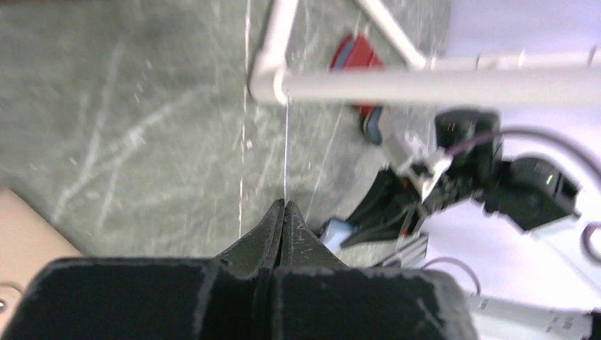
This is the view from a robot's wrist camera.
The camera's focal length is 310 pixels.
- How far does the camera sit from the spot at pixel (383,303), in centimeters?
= 3.1
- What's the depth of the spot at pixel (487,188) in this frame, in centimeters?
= 36.2
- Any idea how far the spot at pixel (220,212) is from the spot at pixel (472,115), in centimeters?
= 31.0
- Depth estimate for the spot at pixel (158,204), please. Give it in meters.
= 0.277
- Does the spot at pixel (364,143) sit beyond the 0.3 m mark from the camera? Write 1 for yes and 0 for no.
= 1
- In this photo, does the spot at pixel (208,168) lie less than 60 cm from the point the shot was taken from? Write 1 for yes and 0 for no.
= 1
